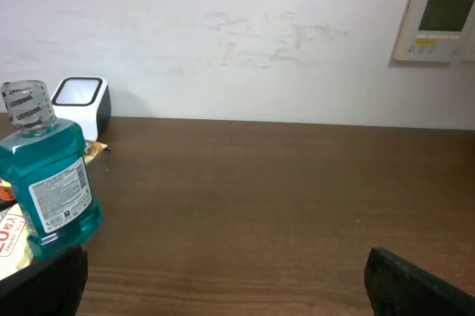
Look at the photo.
Prompt: Tell me if the mouthwash bottle is further right than the fingers. Write 1 for yes and 0 for no.
Response: 0

Prompt: Robot self-check: advance 23 cm in gripper direction; still short of the mouthwash bottle? Write 1 for yes and 0 for no.
Response: 0

